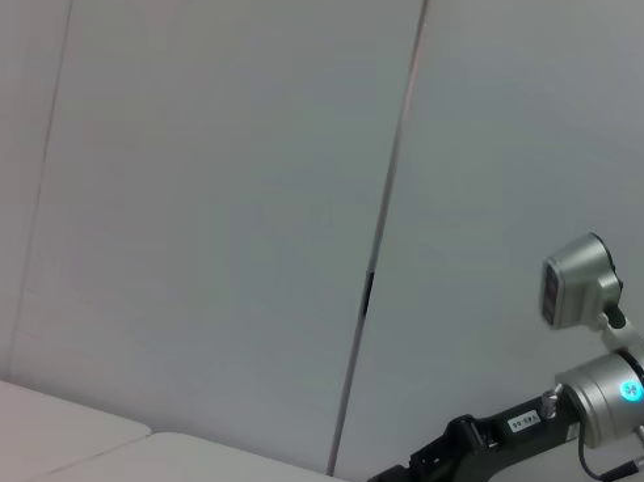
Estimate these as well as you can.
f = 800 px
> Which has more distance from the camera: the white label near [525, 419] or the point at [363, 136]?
point at [363, 136]
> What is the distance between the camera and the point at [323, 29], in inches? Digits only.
31.8
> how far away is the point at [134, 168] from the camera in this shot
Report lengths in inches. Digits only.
34.2
